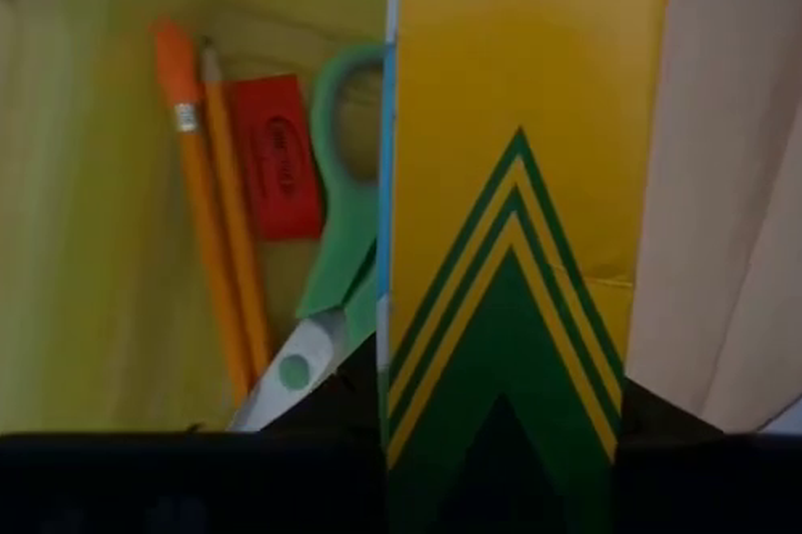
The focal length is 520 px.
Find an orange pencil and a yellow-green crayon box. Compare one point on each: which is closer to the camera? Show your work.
Orange pencil: at (174, 45), depth ≈ 15.0 cm
Yellow-green crayon box: at (523, 29), depth ≈ 5.1 cm
Compare the depths: 5.1 < 15.0
Closer to the camera: yellow-green crayon box
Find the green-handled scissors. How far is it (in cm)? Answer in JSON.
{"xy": [338, 301], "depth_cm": 16.5}
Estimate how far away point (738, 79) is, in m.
0.194
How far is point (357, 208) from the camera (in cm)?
16.5
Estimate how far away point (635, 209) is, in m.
0.054
